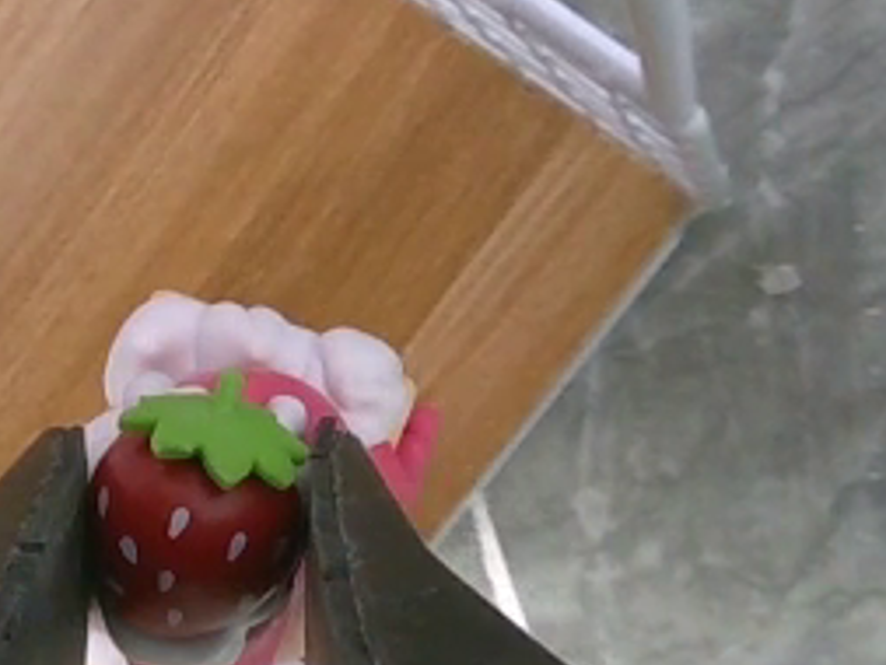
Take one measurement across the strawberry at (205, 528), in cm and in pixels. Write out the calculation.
Real span: about 2.4 cm
Edges: (189, 395), (219, 631)
Apparent span = sqrt((219 - 189)^2 + (631 - 395)^2) = 238 px
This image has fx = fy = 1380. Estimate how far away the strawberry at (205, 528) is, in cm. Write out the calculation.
Depth = focal length * real span / apparent span = 1380 * 2.4 / 238 = 13.9 cm
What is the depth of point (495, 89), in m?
0.20
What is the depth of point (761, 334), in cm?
19.8
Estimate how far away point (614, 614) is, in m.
0.20
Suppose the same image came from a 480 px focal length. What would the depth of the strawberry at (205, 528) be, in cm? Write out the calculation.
Depth = focal length * real span / apparent span = 480 * 2.4 / 238 = 4.8 cm
